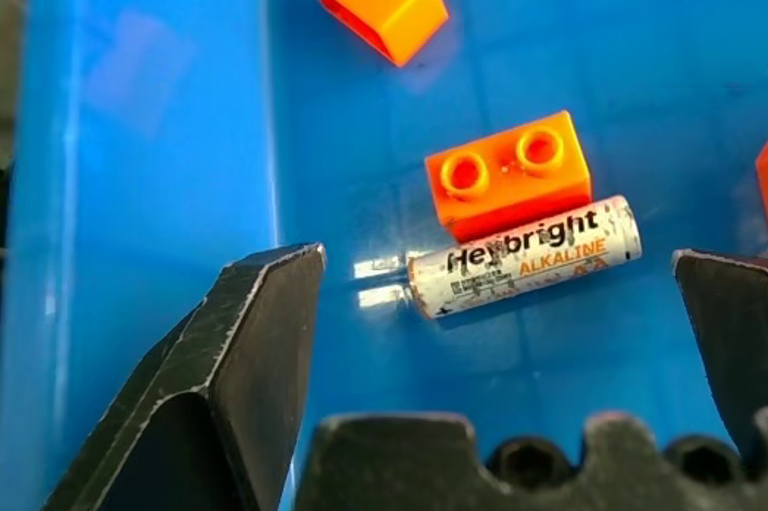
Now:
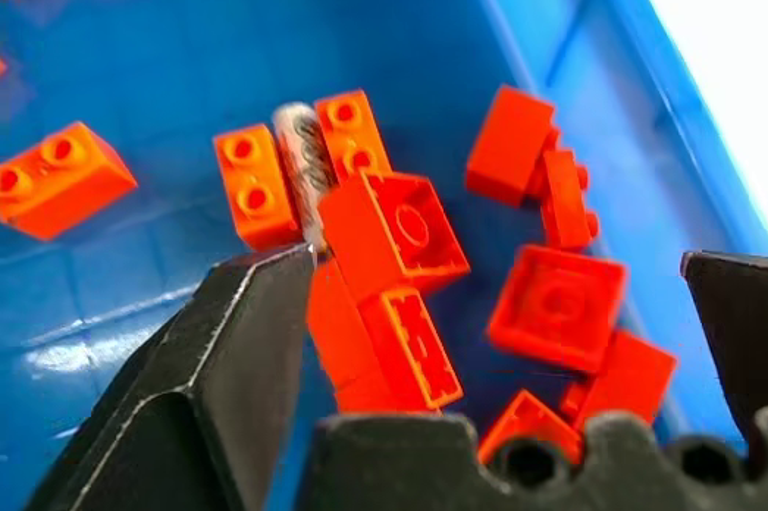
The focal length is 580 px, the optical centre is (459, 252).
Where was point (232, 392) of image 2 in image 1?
on the gripper
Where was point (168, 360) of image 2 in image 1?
on the gripper
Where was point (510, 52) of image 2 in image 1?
out of view
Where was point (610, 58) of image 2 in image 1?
out of view
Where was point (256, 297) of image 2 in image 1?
on the gripper
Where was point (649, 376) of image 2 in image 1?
out of view
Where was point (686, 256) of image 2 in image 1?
on the gripper
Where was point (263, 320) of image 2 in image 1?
on the gripper
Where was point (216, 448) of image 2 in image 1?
on the gripper
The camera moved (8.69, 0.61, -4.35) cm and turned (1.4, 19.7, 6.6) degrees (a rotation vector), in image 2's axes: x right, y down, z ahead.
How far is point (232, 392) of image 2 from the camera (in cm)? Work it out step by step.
Same point in image 1: it moves with the camera, so can't triangulate
Depth: about 6.7 cm
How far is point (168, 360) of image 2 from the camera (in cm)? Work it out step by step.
Same point in image 1: it moves with the camera, so can't triangulate
Depth: about 6.4 cm
